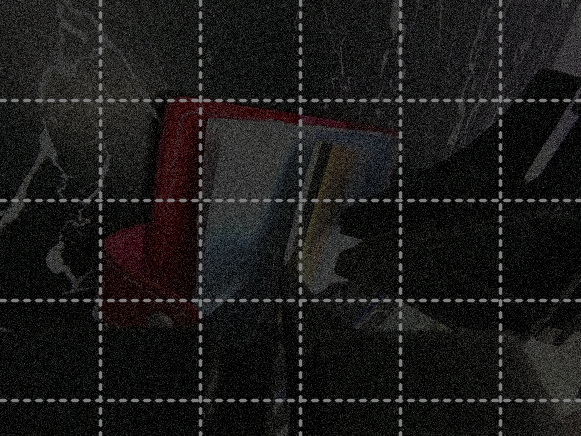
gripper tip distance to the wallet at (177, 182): 5.8 centimeters.
